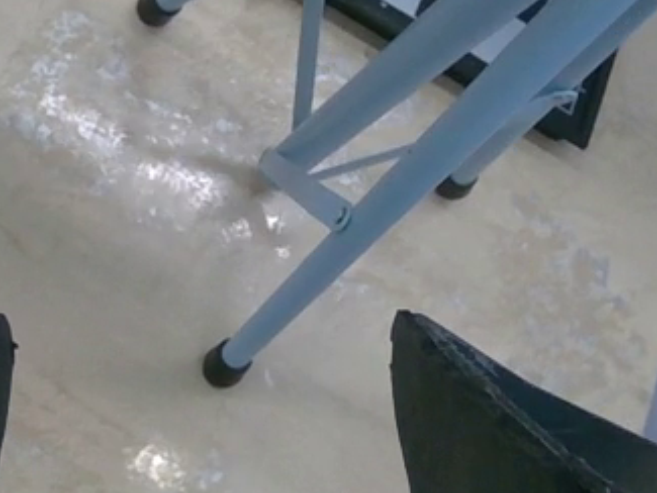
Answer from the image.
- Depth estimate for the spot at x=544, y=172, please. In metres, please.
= 0.524
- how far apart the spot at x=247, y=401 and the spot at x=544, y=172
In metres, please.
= 0.222
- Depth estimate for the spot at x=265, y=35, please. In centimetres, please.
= 46.7
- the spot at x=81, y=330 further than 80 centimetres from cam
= No.
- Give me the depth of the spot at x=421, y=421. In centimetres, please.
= 13.2
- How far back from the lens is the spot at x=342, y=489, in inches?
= 17.2
